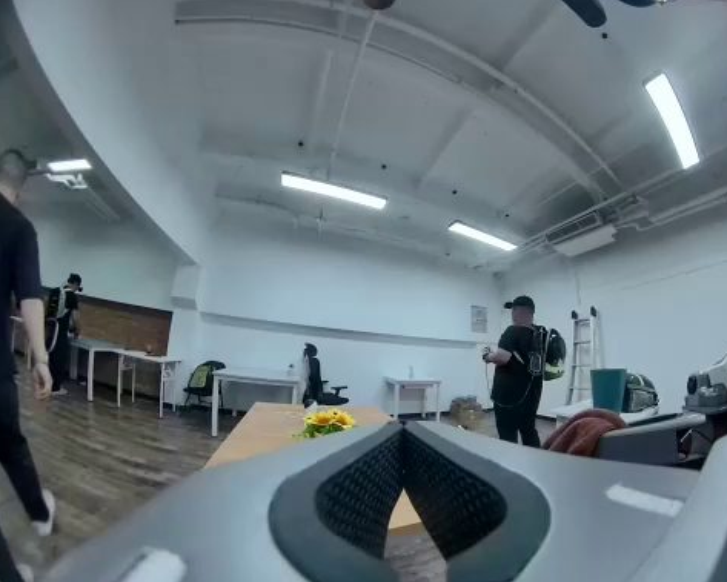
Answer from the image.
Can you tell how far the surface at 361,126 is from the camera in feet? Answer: About 7.7ft from the camera.
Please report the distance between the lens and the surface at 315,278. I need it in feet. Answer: Roughly 12.4ft.
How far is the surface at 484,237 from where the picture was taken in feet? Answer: 9.8ft.
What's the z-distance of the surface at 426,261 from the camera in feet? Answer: Approximately 14.2ft.
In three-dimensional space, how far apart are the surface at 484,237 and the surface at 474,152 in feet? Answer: Somewhere around 3.8ft.
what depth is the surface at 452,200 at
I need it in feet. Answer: I'd estimate 10.3ft.
